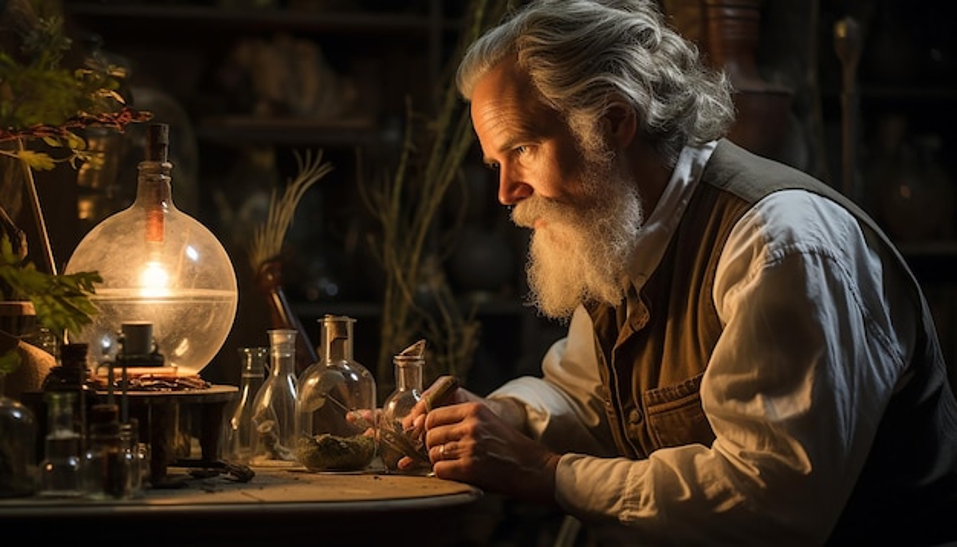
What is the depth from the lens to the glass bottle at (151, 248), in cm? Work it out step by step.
Opposite edges: (165, 124), (165, 364)
Physical size across the line of sight ≈ 32.7 cm
Apparent size = 364 - 124 = 240 px
Focal length ≈ 1580 px
Depth = focal length · physical size / apparent size = 1580 · 32.7 / 240 = 215.3 cm
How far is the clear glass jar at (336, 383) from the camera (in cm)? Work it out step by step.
Opposite edges: (336, 315), (336, 471)
Physical size across the line of sight ≈ 22.6 cm
Apparent size = 471 - 315 = 156 px
Depth = focal length · physical size / apparent size = 1580 · 22.6 / 156 = 228.9 cm
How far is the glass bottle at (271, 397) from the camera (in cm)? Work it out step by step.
Opposite edges: (277, 330), (272, 465)
Physical size across the line of sight ≈ 20.1 cm
Apparent size = √((277 - 272)² + (465 - 330)²) = 135 px
Depth = focal length · physical size / apparent size = 1580 · 20.1 / 135 = 235.2 cm
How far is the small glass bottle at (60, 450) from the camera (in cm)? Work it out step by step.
Opposite edges: (60, 392), (60, 495)
Physical size across the line of sight ≈ 12.0 cm
Apparent size = 495 - 392 = 103 px
Depth = focal length · physical size / apparent size = 1580 · 12.0 / 103 = 184.1 cm
